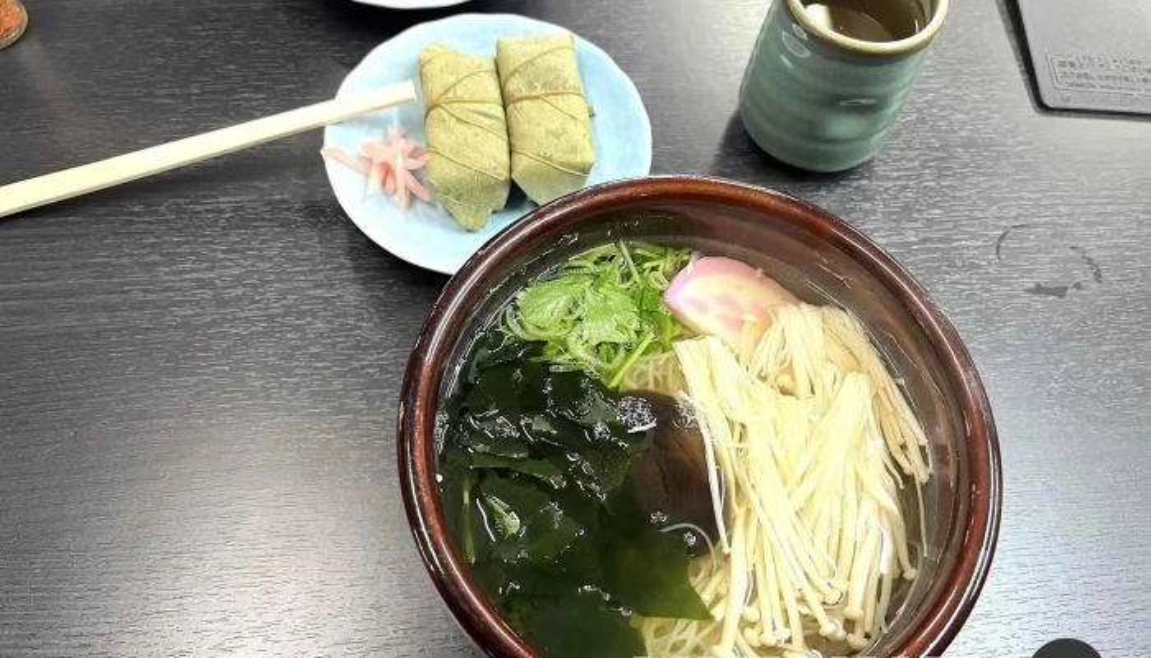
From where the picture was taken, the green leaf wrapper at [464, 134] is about 51.7 centimeters away.
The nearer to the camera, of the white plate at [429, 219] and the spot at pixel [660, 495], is the spot at pixel [660, 495].
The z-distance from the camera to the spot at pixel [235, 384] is 49.0 centimeters.
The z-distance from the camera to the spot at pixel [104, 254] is 51.1 centimeters.
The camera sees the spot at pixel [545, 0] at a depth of 58.9 centimeters.
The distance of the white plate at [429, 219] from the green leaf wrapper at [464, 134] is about 3.7 centimeters.
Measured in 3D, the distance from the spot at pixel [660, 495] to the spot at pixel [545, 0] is 26.4 centimeters.
